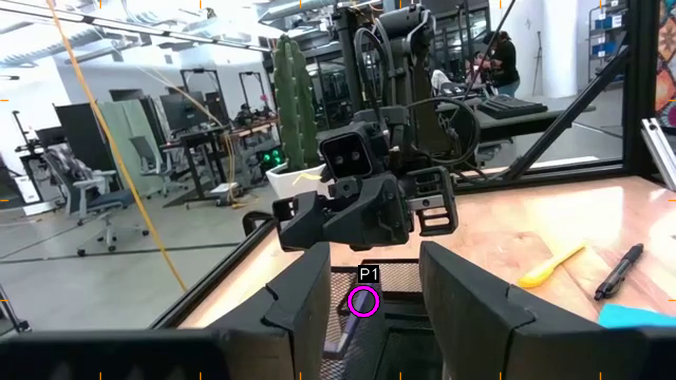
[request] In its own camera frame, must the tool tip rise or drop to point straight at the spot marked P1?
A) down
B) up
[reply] A)
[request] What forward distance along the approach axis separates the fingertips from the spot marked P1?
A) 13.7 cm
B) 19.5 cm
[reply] A)
